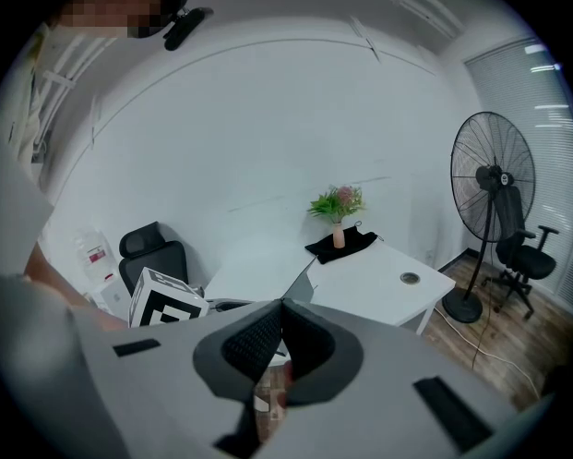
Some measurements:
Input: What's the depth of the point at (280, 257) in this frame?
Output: Roughly 29.0 inches.
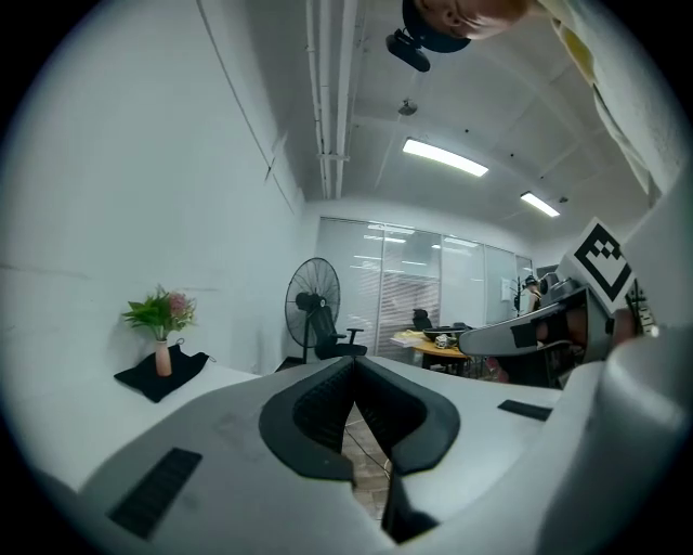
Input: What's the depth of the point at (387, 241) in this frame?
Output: Roughly 103.6 inches.
